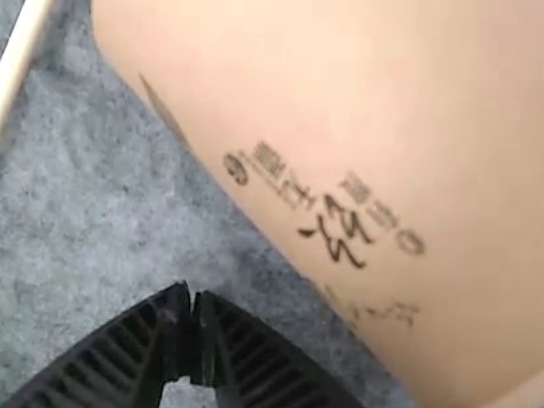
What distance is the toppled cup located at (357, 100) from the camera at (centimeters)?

The toppled cup located at (357, 100) sits about 7.8cm away.

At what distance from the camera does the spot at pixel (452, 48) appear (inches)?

That's 2.9in.

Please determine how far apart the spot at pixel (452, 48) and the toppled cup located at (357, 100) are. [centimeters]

Roughly 1.3cm.

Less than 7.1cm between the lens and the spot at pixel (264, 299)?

Nope.

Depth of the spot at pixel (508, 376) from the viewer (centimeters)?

Roughly 7.4cm from the viewpoint.

